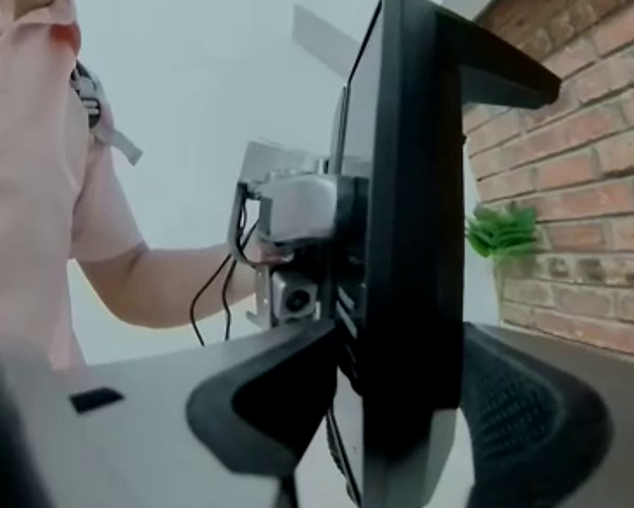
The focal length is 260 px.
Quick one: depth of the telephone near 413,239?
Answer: That's 7.5 cm.
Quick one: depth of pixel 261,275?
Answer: That's 19.3 cm.
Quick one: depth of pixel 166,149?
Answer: That's 60.7 cm.
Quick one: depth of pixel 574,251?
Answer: That's 30.4 cm.
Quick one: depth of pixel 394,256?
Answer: That's 7.6 cm.
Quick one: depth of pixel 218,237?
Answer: That's 63.0 cm.
